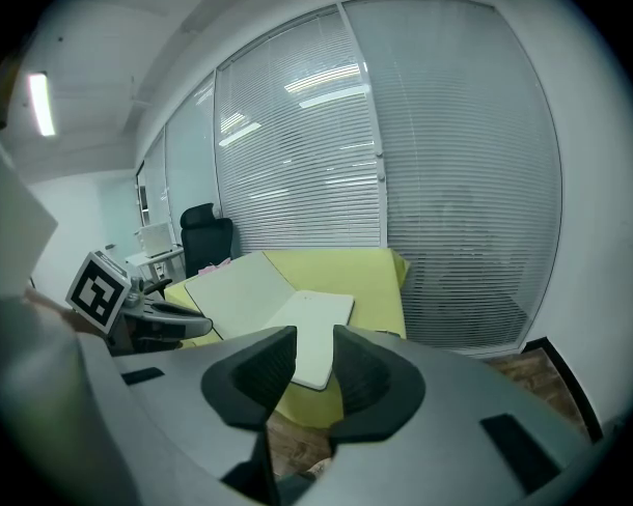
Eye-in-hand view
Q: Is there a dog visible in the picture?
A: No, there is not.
Q: Compare the depth of the point at (313, 333) and point (304, 119); which is closer to the camera?
A: The point at (313, 333), it seems.
Q: I want to know how far point (359, 140) is from the camera.
A: That's 23.5 in.
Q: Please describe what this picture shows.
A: The picture shows a wide-angle view of an office in which a black gripper faces a table with a yellow-green cover and a white, hinged, panel-like object on it, with a black office chair and glass partitions with blinds behind.
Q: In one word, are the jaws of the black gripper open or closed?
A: Open
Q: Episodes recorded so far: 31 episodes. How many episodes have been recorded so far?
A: A total of 31 episodes have been recorded so far.
